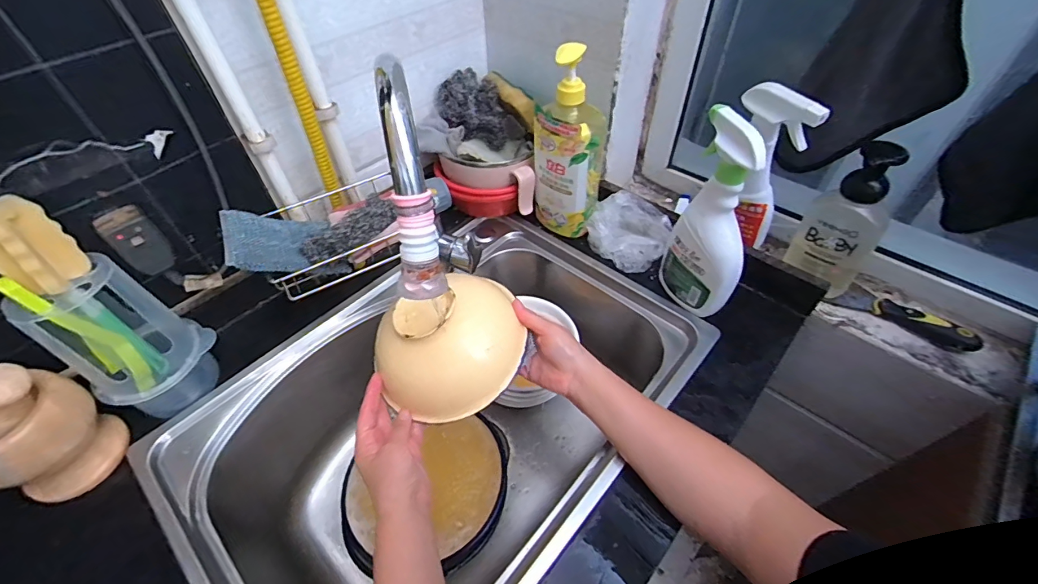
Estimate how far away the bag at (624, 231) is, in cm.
65.8
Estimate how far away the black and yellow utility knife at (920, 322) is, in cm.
55.2
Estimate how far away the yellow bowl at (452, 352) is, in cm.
47.9
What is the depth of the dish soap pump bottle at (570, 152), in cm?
61.5
